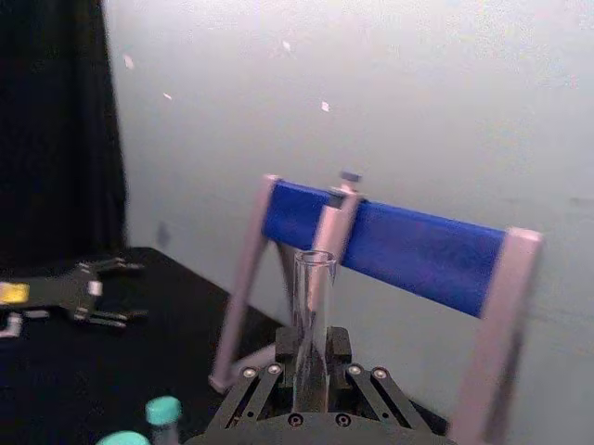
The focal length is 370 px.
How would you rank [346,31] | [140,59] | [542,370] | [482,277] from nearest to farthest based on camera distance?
[482,277] < [542,370] < [346,31] < [140,59]

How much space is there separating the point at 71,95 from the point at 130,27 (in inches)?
9.04

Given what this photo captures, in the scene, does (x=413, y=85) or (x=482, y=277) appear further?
(x=413, y=85)

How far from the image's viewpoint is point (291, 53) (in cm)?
51.8

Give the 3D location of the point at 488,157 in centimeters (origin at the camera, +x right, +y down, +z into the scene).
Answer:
(19.5, -6.6, 36.5)

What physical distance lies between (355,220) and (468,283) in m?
0.116

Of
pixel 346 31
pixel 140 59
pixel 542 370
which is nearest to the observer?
pixel 542 370

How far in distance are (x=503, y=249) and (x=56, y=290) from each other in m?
0.443

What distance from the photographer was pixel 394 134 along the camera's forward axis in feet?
1.414

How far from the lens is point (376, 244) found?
1.103 ft

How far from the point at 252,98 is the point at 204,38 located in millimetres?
170

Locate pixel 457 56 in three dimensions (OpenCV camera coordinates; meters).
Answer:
(0.166, -0.171, 0.370)

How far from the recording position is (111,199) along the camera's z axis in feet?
3.192

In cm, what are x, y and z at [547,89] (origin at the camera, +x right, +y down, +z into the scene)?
(22.6, -12.0, 32.4)

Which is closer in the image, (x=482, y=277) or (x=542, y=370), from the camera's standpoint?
(x=482, y=277)

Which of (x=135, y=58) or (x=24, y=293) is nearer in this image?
(x=24, y=293)

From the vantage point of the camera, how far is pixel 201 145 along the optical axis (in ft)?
2.330

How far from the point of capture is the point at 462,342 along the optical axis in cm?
41.5

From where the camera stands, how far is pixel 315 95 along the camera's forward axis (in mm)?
503

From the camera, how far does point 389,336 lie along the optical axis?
18.91 inches

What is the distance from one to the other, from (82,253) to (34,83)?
0.437 m

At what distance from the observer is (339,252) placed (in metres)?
0.346

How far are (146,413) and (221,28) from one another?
1.920ft
